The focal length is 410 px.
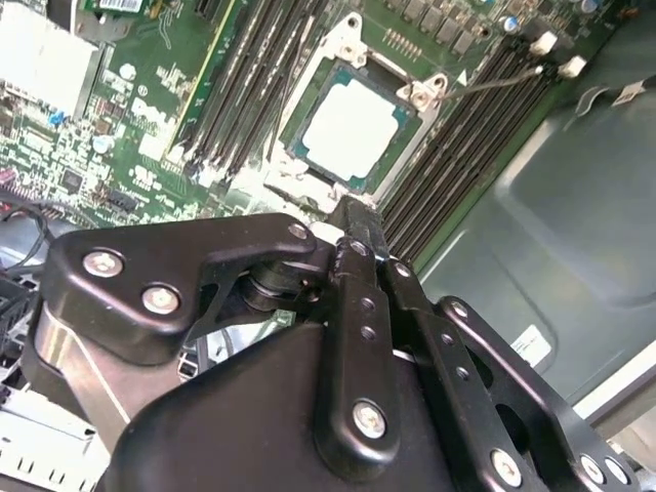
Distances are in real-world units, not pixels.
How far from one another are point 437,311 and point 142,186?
8.14 inches

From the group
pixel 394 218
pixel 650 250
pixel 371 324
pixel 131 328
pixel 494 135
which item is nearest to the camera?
pixel 131 328

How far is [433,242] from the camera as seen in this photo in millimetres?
266

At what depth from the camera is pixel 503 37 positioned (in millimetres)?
214

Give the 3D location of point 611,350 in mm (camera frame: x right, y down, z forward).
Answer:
(91, 34, 128)

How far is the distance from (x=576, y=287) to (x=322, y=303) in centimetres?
11.5

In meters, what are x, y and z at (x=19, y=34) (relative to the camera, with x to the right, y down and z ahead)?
(-0.158, -0.108, 0.207)

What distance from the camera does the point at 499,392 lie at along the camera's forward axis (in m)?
0.102

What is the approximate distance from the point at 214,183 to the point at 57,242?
16.9cm

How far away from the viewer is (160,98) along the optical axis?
0.229 m

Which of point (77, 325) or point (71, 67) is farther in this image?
point (71, 67)

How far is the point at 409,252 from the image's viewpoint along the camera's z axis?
26.7 centimetres

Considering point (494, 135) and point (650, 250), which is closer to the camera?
point (650, 250)

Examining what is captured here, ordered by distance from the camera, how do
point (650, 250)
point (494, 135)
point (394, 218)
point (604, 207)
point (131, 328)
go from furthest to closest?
point (394, 218)
point (494, 135)
point (604, 207)
point (650, 250)
point (131, 328)

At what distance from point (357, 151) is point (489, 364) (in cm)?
15.5

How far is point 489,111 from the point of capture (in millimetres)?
229

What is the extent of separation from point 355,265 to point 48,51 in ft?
0.693

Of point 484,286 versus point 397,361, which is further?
point 484,286

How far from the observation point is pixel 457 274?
0.788 ft

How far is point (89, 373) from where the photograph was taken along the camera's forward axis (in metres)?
0.065

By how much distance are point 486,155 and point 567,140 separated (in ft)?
0.139

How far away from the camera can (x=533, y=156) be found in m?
0.234

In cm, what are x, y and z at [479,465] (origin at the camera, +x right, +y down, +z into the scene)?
(2.4, 3.5, 6.3)
